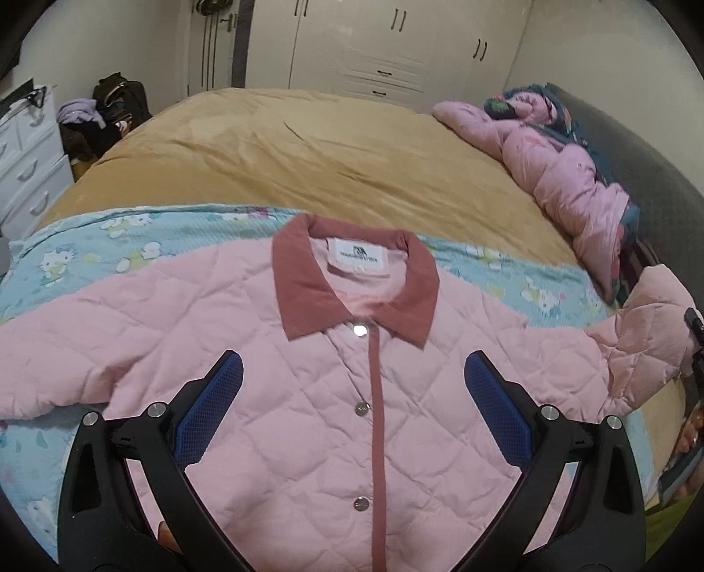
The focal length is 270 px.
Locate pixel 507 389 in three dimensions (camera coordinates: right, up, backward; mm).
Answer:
(55, -38, -78)

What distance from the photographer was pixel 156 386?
20.3cm

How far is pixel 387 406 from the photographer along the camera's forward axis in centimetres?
25.6

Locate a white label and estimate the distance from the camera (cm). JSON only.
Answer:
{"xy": [359, 256], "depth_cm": 38.2}

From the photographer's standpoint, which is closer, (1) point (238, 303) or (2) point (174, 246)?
(1) point (238, 303)

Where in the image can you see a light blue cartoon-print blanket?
[87,260]

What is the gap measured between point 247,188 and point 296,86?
205.4cm

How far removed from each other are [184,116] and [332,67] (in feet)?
5.330

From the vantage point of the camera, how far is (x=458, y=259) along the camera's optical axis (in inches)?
18.04

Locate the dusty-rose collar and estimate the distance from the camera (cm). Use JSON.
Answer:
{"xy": [303, 286], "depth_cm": 31.5}

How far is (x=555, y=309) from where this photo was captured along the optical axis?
17.18 inches

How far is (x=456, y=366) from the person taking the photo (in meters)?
0.295

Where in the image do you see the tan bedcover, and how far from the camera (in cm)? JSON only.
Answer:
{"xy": [285, 154], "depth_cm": 59.9}

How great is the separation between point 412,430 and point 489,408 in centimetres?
19.0

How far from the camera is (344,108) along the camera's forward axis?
1.045 m

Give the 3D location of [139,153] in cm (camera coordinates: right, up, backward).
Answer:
(-58.8, 35.2, -51.3)

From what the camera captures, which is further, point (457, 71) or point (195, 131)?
point (457, 71)

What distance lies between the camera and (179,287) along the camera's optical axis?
0.279 m

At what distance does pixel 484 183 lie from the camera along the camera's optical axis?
2.561 ft

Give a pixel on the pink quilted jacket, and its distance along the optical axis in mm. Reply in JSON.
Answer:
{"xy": [307, 387], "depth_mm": 254}

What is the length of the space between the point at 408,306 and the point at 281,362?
6.57 inches

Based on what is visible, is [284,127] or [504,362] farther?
[284,127]
